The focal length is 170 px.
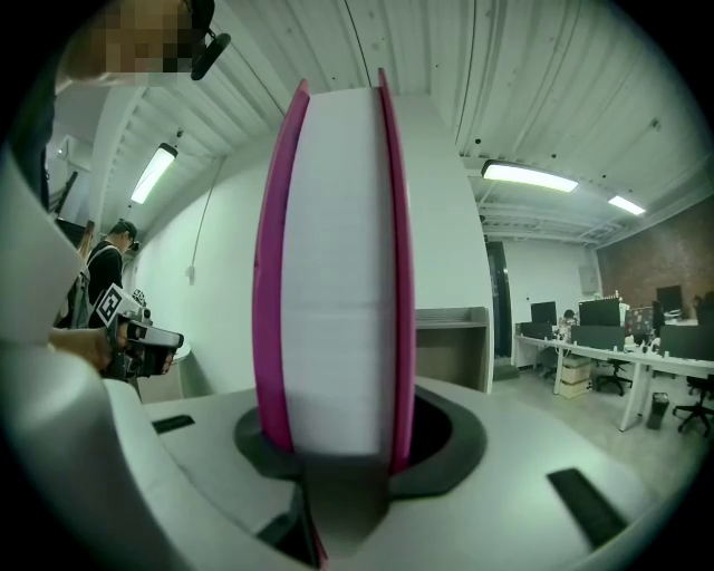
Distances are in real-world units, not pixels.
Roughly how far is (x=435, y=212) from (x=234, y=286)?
114.6cm

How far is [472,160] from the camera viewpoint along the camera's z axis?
4.345 ft

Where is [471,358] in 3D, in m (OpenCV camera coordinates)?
(0.421, 0.266, 0.539)

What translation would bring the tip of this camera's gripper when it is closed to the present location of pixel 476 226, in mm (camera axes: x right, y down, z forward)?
(502, -310, 497)

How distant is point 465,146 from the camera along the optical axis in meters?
1.212

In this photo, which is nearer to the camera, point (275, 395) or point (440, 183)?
point (275, 395)

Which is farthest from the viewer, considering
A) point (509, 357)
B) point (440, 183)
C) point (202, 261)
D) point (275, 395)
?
point (509, 357)

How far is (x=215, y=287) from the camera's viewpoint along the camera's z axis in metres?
0.932

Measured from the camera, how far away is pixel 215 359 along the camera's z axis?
0.852 m

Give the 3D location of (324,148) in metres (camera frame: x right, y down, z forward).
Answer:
(-0.017, -0.068, 0.068)

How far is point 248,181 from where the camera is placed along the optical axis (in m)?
1.017

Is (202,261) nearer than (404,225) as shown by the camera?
No

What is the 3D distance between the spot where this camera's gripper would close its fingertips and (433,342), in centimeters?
57.6

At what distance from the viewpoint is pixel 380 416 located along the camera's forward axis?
0.197 ft

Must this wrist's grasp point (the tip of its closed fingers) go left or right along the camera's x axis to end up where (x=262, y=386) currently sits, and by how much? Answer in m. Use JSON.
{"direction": "left", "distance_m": 0.028}

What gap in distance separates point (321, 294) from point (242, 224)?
123.7 centimetres

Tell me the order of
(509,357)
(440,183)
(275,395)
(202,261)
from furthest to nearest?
(509,357) > (202,261) > (440,183) > (275,395)

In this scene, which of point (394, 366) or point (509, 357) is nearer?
point (394, 366)

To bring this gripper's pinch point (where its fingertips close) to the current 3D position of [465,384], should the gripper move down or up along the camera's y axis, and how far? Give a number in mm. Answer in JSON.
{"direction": "down", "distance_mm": 316}

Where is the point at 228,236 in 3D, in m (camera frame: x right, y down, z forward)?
(-0.904, -0.352, 0.969)

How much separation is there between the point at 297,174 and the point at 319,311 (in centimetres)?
6.2

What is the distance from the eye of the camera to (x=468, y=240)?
1.989 ft

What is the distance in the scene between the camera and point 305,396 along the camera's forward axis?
58mm

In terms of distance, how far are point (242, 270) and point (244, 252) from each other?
0.112 meters

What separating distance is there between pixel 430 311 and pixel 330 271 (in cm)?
60.3

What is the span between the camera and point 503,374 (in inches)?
90.40

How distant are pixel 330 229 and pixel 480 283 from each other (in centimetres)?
70.1
